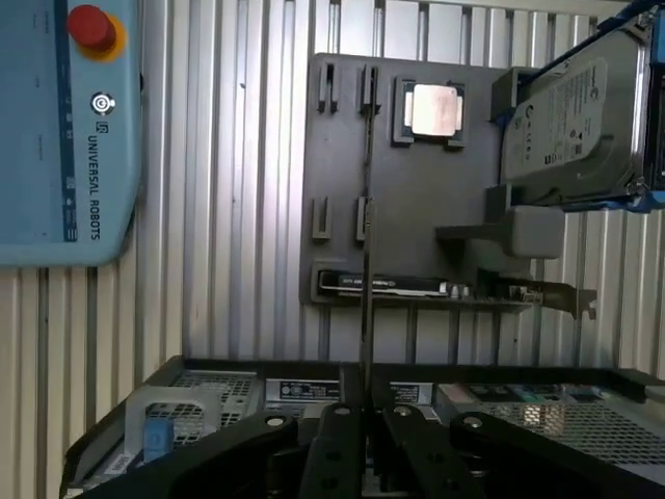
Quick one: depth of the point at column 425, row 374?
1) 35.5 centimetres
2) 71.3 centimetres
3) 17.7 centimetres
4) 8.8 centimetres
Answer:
1
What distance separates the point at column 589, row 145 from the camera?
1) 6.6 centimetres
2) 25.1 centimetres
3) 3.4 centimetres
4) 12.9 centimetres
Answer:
2
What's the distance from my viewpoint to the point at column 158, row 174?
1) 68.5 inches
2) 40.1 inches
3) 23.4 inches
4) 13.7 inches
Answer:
4
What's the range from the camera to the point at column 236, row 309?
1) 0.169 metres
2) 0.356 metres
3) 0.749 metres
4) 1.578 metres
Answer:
2
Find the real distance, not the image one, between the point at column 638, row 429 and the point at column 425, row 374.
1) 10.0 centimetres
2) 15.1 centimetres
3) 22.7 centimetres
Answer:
2
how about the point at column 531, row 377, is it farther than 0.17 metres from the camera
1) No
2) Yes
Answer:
2
